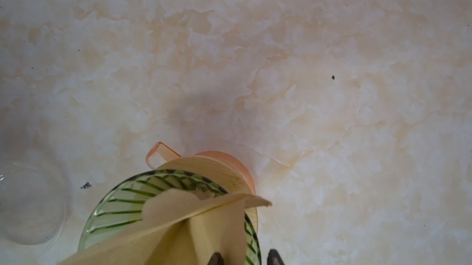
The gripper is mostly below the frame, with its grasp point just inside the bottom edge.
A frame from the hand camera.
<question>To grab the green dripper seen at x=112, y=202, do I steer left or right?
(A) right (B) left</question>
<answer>B</answer>
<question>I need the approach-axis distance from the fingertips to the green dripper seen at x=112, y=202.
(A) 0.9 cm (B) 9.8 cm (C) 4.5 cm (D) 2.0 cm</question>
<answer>D</answer>
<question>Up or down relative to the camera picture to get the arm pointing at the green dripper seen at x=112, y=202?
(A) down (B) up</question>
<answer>B</answer>
